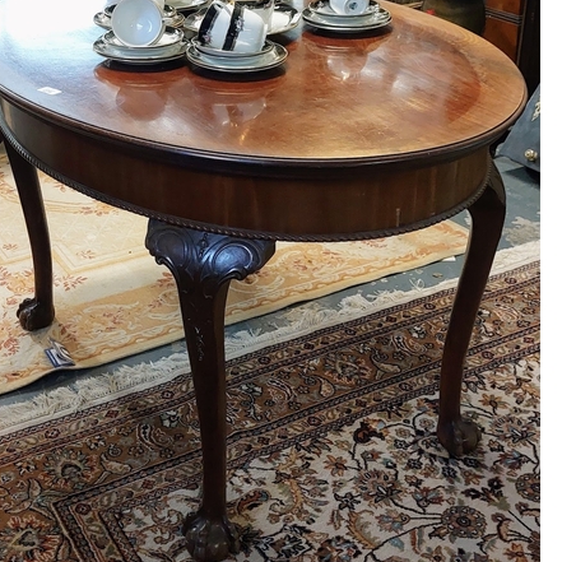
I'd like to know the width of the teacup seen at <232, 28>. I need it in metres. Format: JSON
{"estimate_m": 0.10}
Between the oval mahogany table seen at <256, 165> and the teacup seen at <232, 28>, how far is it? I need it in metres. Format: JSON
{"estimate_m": 0.32}
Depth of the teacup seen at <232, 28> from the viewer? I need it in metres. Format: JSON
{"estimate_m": 2.00}
